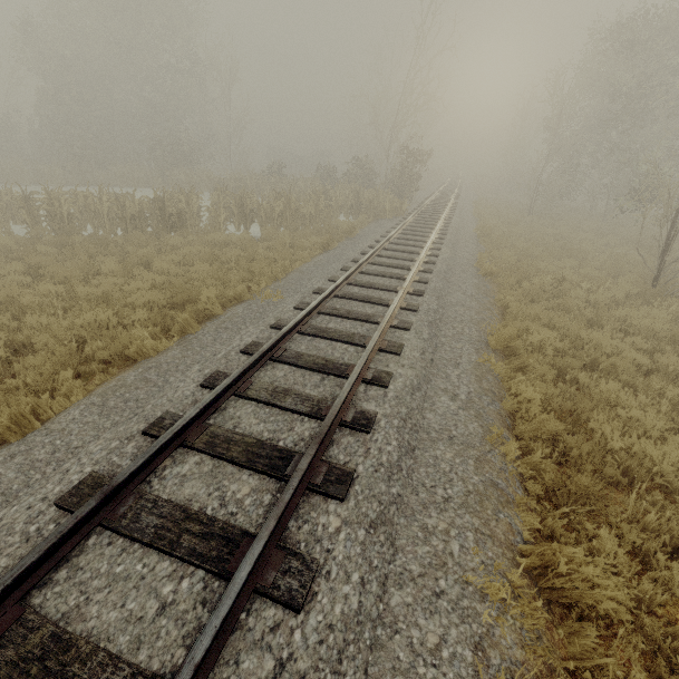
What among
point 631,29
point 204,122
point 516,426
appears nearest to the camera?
point 516,426

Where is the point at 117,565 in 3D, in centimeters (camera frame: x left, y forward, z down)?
(180, 287, 184)

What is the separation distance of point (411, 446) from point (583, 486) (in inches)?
76.3

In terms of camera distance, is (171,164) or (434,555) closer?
(434,555)

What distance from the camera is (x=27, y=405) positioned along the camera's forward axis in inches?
187

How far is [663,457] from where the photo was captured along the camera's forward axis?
15.8 feet

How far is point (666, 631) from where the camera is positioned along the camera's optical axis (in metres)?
3.16

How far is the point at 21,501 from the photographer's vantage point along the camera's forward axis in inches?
134

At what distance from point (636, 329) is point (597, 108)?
28550 millimetres

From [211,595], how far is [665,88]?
27.6 metres

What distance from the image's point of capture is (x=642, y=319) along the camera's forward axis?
342 inches

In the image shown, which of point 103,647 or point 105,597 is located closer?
point 103,647

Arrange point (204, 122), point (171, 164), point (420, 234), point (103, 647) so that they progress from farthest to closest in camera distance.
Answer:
point (204, 122), point (171, 164), point (420, 234), point (103, 647)

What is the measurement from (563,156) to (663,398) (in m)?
22.3

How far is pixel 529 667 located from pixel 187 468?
343 centimetres

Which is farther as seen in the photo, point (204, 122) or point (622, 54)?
point (204, 122)

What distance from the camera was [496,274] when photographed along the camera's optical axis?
40.3 ft

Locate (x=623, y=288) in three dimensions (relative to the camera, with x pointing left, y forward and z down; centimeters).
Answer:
(-853, 1078, -153)

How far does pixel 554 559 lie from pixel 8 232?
18445mm

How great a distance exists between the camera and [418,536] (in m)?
3.42

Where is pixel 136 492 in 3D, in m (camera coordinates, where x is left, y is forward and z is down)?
(1.96, 3.42, 1.48)

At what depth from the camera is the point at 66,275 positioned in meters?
9.18

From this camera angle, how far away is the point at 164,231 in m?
15.0
